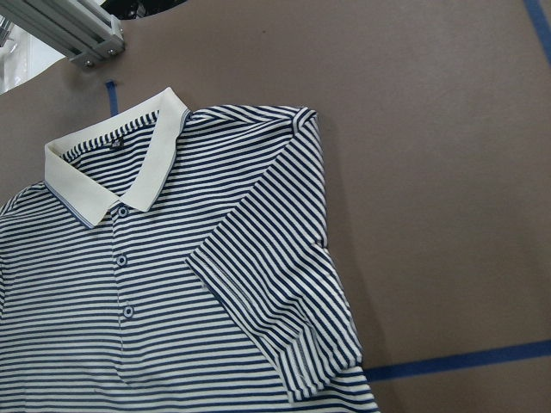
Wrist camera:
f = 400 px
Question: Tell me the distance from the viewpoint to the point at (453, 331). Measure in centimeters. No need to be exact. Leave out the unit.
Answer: 28

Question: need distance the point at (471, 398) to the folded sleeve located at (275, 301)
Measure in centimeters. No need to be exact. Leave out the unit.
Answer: 15

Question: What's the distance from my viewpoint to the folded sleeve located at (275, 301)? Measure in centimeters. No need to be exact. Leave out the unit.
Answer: 32

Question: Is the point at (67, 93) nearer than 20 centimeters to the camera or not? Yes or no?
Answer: No.

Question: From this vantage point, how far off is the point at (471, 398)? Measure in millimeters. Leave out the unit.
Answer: 273

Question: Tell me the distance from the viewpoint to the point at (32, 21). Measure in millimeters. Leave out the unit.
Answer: 380

